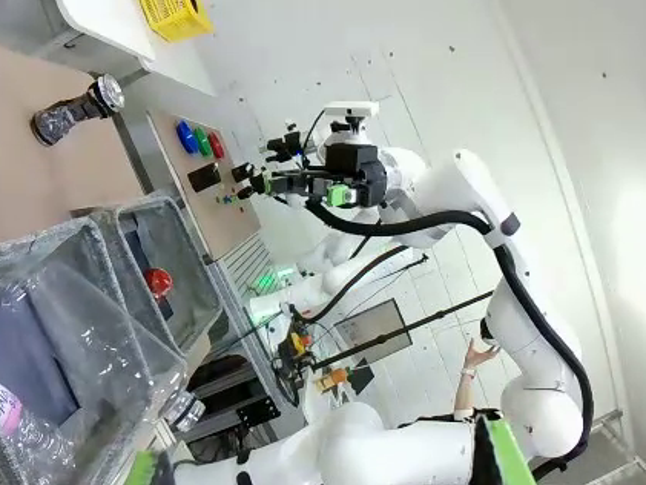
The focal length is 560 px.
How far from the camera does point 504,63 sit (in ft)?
10.766

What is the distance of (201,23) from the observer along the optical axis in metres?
2.177

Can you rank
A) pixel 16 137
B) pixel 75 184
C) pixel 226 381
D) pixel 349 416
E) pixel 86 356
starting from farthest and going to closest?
1. pixel 226 381
2. pixel 349 416
3. pixel 75 184
4. pixel 16 137
5. pixel 86 356

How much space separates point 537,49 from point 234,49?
1.812 metres

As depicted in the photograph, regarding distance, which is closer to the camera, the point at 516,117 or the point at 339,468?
the point at 339,468

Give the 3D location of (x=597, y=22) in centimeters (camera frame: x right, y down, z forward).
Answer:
(127.2, -104.6, 224.3)

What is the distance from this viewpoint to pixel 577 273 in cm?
344.3

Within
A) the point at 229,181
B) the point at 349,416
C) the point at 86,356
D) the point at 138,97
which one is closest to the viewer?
the point at 86,356

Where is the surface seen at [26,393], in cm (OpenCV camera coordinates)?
(-29.0, 14.3, 47.7)

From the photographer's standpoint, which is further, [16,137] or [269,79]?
[269,79]

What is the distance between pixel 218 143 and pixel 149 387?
2.279 meters

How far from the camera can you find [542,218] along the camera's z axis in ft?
11.204

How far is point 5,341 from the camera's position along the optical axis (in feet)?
1.565

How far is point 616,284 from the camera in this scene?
3125 mm

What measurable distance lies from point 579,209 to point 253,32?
229.3 cm

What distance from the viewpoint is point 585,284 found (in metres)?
3.450

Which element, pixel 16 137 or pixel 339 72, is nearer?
pixel 16 137

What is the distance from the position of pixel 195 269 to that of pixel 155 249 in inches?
3.09

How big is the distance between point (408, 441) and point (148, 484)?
30.48 inches

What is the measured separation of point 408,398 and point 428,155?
1571 millimetres

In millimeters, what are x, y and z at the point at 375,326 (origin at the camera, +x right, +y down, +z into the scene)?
(273, 430, 2856)

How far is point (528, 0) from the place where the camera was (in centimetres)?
275.2

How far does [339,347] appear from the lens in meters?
2.827
